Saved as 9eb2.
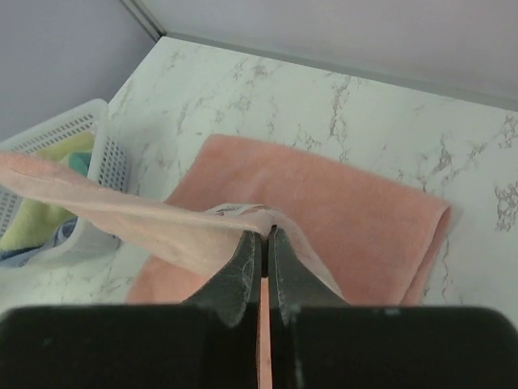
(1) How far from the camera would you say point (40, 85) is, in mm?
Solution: approximately 741 mm
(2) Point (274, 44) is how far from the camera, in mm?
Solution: approximately 612 mm
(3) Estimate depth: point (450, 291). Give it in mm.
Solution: approximately 354 mm
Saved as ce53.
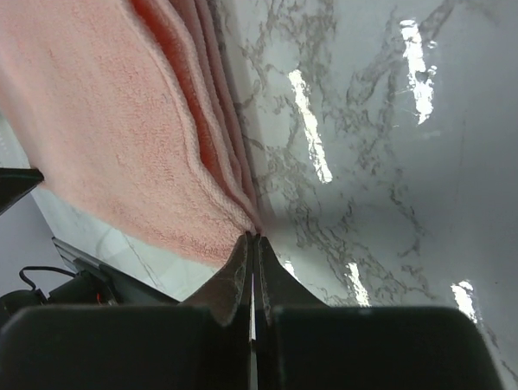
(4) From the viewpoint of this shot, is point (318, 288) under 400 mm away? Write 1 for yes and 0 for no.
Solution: 1
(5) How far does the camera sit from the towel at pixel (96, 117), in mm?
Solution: approximately 198 mm
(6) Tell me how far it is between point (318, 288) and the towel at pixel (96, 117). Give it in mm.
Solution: approximately 157 mm
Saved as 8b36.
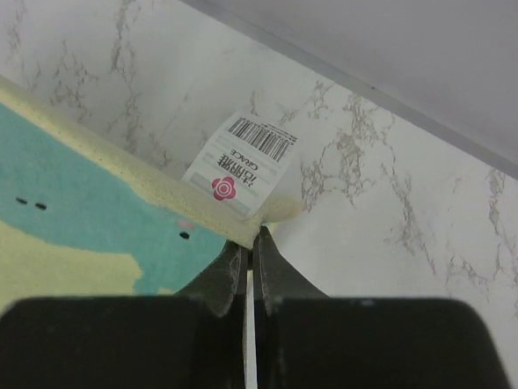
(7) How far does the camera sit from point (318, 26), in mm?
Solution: approximately 321 mm
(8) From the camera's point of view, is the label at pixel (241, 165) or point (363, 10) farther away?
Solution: point (363, 10)
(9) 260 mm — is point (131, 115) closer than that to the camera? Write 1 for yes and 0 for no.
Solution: 0
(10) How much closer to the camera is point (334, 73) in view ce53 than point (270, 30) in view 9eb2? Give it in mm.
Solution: 486 mm
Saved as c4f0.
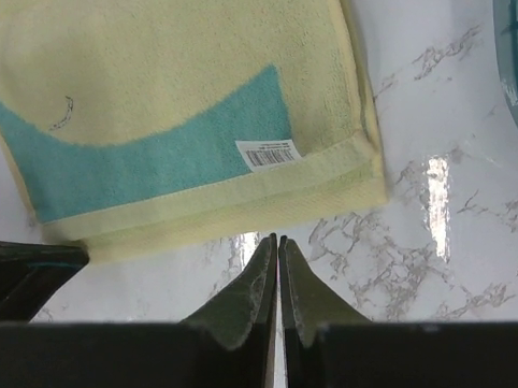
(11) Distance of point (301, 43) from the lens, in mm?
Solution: approximately 239 mm
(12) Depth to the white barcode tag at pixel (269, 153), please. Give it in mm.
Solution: approximately 254 mm
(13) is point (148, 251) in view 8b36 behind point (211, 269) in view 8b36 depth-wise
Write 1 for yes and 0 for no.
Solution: 1
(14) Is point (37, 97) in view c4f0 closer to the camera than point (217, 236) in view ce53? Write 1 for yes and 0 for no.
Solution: 0
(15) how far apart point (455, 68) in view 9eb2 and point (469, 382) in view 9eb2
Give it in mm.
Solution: approximately 481 mm
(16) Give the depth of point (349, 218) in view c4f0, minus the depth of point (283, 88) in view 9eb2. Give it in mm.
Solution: -330 mm
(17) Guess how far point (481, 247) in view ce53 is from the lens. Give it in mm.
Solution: approximately 91 mm
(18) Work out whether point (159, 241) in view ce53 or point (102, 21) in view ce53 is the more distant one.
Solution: point (159, 241) in view ce53
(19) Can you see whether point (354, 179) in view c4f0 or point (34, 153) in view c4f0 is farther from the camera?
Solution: point (34, 153) in view c4f0
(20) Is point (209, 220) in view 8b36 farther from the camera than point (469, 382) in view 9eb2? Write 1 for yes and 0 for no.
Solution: 1
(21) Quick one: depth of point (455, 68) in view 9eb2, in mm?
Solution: approximately 428 mm
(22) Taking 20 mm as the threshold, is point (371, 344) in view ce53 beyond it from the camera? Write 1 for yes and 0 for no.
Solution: 1
